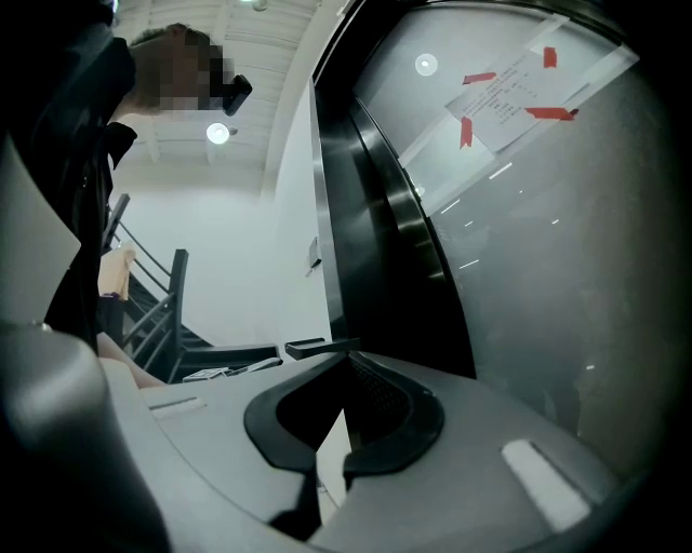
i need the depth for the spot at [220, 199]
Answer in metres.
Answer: 3.308 metres
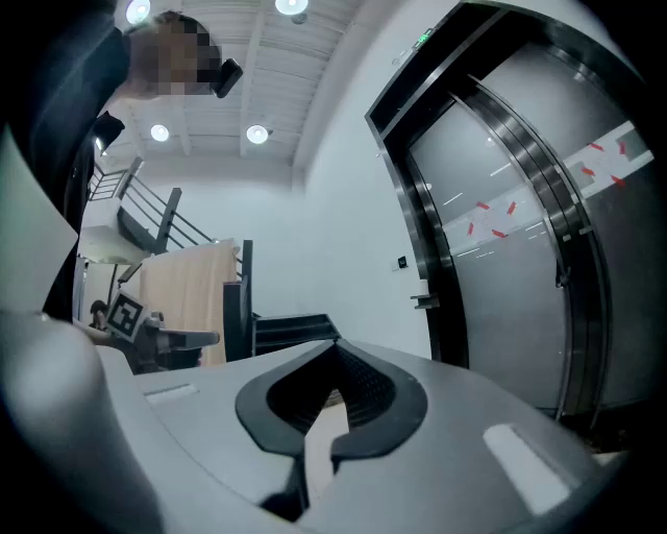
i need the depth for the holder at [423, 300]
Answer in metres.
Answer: 0.993 metres
